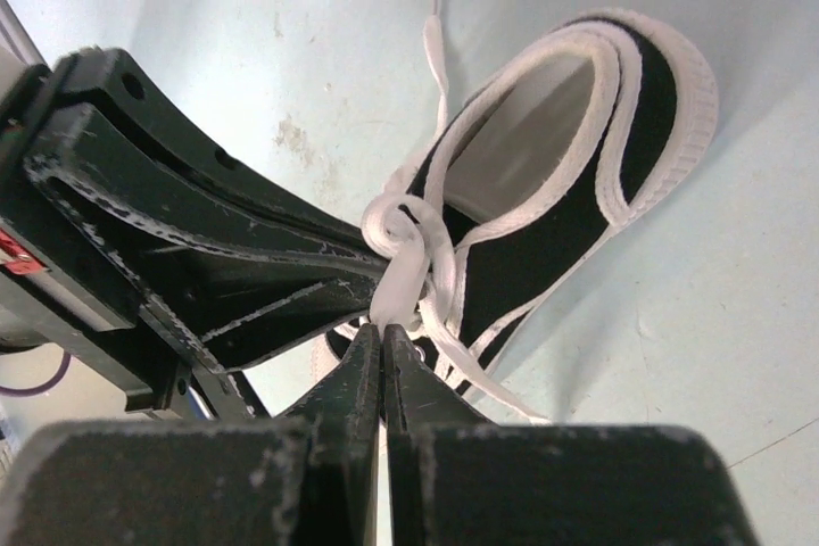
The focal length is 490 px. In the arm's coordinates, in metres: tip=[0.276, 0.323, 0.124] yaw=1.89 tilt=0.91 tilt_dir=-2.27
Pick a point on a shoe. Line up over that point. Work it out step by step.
Shoe: at (579, 152)
Spot straight below the gripper: (455, 303)
Offset right in the image ≈ 0.047 m
Offset up in the image ≈ 0.053 m
Image right, in the arm's axes = (cos(yaw), sin(yaw)) = (cos(1.89), sin(1.89)) = (-0.314, 0.949)
Image up, in the arm's axes = (-sin(yaw), cos(yaw)) = (-0.949, -0.314)
Move = offset right × image right + offset up × image up = 0.047 × (-0.314, 0.949) + 0.053 × (-0.949, -0.314) = (-0.065, 0.028) m
Target = tip + move = (0.276, 0.323) + (-0.065, 0.028) = (0.211, 0.351) m
Distance to move = √((-0.065)² + 0.028²) = 0.071 m
Lined up before the move (within 0.02 m)? 0.071 ≥ 0.02, so no
